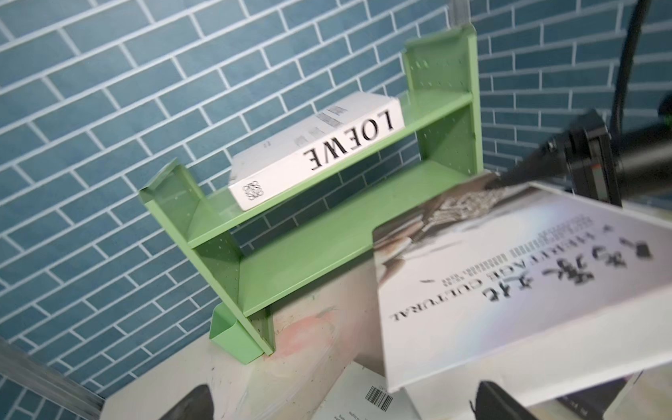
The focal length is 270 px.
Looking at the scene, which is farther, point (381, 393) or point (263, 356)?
point (263, 356)

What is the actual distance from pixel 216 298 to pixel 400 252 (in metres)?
0.58

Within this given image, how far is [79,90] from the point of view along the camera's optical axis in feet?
1.60

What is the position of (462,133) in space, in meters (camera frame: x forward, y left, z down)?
(0.503, -0.233, -0.127)

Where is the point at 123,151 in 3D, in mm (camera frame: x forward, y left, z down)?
(531, 400, -101)

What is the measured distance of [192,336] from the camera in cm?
68.3

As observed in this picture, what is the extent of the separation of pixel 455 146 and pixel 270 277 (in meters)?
0.44

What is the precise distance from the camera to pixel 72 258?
0.54 metres

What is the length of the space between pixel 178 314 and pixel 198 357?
0.382ft

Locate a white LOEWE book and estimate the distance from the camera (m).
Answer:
[314,155], 0.402 m

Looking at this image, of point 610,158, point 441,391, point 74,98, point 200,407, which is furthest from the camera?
point 74,98

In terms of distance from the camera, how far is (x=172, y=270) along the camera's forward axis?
2.030 feet

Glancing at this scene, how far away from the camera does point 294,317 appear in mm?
584

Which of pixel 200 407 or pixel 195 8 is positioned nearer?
pixel 200 407

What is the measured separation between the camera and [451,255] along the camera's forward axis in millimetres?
221

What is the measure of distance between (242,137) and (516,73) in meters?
0.65

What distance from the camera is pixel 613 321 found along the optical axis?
0.12m

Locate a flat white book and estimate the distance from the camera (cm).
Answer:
(364,409), 31.9 cm

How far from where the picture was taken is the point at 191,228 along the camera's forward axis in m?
0.43
